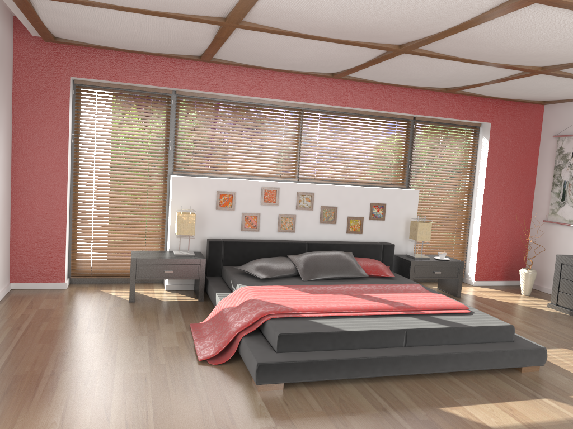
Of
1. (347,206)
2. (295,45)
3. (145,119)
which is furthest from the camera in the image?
(347,206)

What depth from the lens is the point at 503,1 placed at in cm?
282

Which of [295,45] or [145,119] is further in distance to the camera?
[145,119]

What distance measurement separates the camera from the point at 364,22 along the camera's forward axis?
314 centimetres

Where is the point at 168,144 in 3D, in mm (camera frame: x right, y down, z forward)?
(-1269, -757, 5347)

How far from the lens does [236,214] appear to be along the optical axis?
17.5 ft

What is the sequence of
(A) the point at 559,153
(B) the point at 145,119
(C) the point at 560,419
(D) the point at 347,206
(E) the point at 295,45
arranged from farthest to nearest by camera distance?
(A) the point at 559,153
(D) the point at 347,206
(B) the point at 145,119
(E) the point at 295,45
(C) the point at 560,419

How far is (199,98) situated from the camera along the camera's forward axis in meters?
5.39

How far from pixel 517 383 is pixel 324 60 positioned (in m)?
2.98

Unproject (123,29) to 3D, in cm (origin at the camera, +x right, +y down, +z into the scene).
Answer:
(-124, -141, 377)

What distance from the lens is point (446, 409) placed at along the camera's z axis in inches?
116

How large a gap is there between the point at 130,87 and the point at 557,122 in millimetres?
5158

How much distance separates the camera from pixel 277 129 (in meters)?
5.66

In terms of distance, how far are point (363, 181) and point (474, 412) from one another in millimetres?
3472

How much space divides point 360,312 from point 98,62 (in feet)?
11.4

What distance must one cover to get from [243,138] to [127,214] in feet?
4.92

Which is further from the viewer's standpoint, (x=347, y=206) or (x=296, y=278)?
(x=347, y=206)

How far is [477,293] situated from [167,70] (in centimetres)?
440

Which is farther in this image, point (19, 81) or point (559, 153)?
point (559, 153)

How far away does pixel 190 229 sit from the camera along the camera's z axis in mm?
4911

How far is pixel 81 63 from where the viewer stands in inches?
190

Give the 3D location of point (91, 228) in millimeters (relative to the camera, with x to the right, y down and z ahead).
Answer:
(-2037, 149, 5182)

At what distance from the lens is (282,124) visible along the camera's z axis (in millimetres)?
5650
